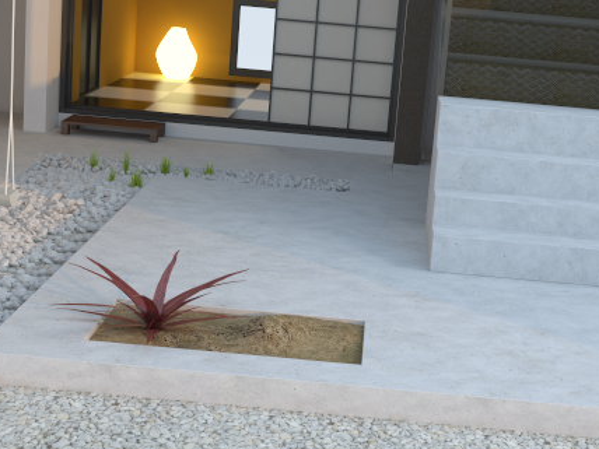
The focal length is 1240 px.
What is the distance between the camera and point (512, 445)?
4.15m

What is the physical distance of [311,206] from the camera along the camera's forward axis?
7.10 m

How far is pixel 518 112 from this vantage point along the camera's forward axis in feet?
20.6

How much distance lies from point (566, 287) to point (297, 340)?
1658mm

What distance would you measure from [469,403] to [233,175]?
4.21m

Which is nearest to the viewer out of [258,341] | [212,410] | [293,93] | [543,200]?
[212,410]

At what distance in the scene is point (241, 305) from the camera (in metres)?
5.12

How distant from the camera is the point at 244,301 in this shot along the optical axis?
204 inches

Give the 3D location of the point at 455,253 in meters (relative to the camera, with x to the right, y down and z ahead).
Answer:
(0.74, 0.14, 5.84)

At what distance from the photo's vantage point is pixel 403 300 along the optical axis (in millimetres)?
5366

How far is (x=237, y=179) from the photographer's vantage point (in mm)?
8001

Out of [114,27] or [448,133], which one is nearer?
[448,133]

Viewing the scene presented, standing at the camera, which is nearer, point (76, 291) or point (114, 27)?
point (76, 291)

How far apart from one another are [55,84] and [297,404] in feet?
18.3

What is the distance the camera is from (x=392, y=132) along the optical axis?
30.6ft

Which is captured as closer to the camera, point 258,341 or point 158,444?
point 158,444

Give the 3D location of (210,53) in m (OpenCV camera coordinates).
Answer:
(-0.86, -1.66, 12.11)

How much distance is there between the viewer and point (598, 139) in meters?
6.27

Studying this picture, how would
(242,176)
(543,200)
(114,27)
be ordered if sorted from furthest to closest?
(114,27) → (242,176) → (543,200)

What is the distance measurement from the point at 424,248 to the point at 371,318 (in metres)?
1.32

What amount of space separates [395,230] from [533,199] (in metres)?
0.89

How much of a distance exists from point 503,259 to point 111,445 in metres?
2.51

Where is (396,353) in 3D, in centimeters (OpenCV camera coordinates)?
(37, 49, 466)
